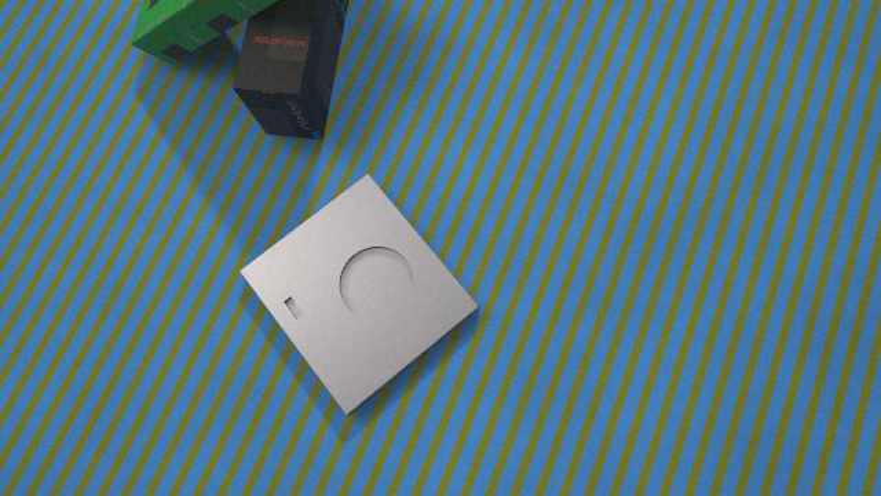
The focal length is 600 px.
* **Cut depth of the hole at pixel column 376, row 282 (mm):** 3
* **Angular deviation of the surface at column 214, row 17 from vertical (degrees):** 0
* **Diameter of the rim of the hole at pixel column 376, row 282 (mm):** 37
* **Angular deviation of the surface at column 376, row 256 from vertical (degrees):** 89
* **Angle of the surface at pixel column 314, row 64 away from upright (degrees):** 0
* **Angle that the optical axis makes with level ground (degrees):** 76
